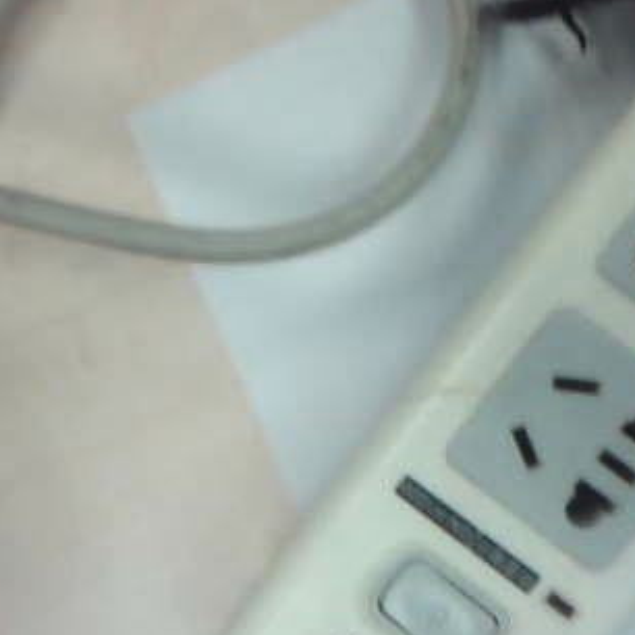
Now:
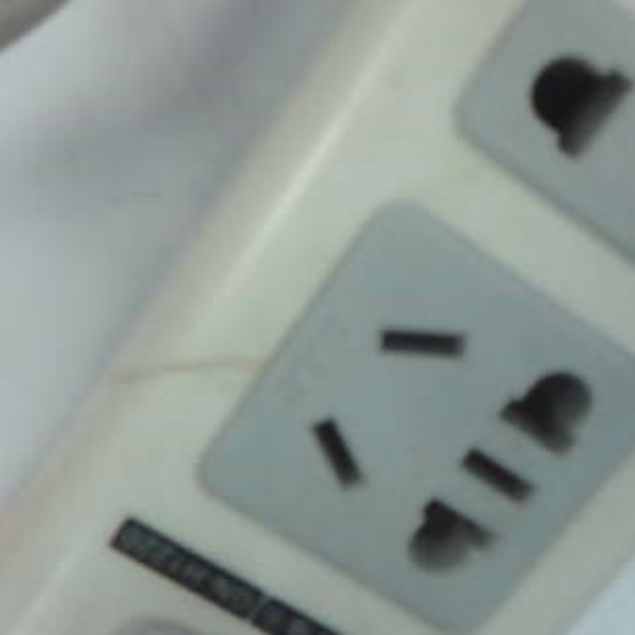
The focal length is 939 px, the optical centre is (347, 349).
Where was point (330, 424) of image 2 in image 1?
[523, 430]
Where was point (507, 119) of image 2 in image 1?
[624, 267]
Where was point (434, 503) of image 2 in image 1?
[581, 482]
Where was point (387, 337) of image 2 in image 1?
[556, 381]
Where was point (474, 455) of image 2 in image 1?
[605, 454]
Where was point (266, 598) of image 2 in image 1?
[480, 534]
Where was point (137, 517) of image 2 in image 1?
[411, 476]
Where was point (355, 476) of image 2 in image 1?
[536, 462]
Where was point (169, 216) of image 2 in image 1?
[426, 336]
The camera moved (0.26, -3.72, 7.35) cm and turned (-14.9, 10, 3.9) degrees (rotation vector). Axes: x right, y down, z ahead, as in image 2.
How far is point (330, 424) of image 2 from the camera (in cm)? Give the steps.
Same point in image 1: (523, 430)
Lens distortion: small
Without the rotation = (523, 430) rotated by (14.9, -10, -3.9) degrees = (354, 178)
Shift in y = 178 - 424 = -246 px
Pixels from centre = 178 - 349 = -171 px
Depth = (focal length * move down - pixels from centre * move ahead) / shift = (939 * (-3.72) - (-171) * 7.35) / (-246) = (-3493.08 - (-1256.85)) / (-246) = -2236.23 / (-246) = 9.1 cm
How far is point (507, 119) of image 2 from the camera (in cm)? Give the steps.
Same point in image 1: (624, 267)
Lens distortion: small
Without the rotation = (624, 267) rotated by (14.9, -10, -3.9) degrees = (449, 3)
Shift in y = 3 - 119 = -116 px
Pixels from centre = 3 - 349 = -346 px
Depth = (focal length * move down - pixels from centre * move ahead) / shift = (939 * (-3.72) - (-346) * 7.35) / (-116) = (-3493.08 - (-2543.1)) / (-116) = -949.98 / (-116) = 8.2 cm
